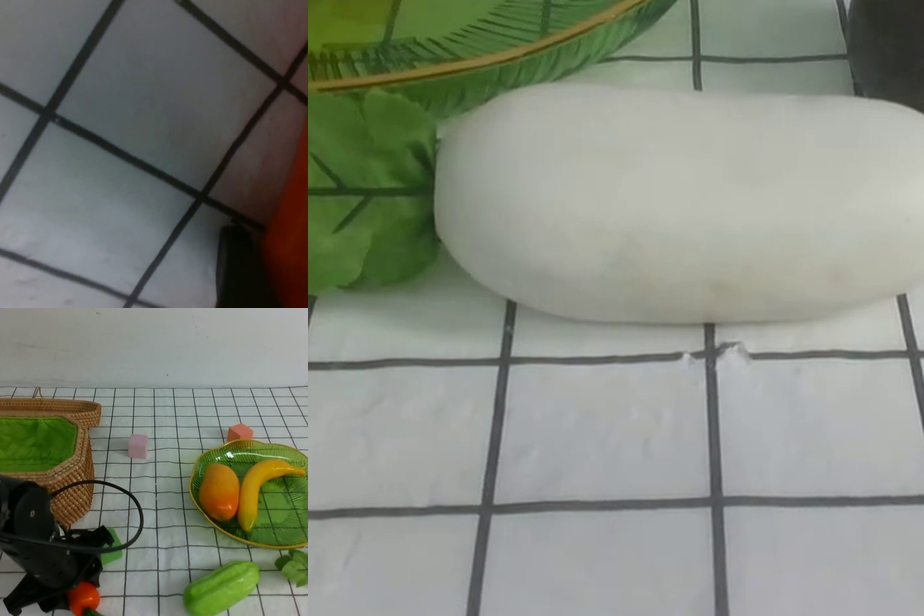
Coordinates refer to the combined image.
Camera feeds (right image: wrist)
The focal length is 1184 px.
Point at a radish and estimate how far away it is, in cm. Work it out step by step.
Location: (712, 202)
Edges: (562, 317), (572, 83)
Apparent size = √((572 − 562)² + (317 − 83)²) = 234 px
Actual size ≈ 5.5 cm
Distance from the camera = focal length × actual size / apparent size = 1184 × 5.5 / 234 = 27.8 cm
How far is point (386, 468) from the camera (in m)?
0.255
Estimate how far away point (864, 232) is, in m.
0.266
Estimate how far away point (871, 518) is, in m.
0.247
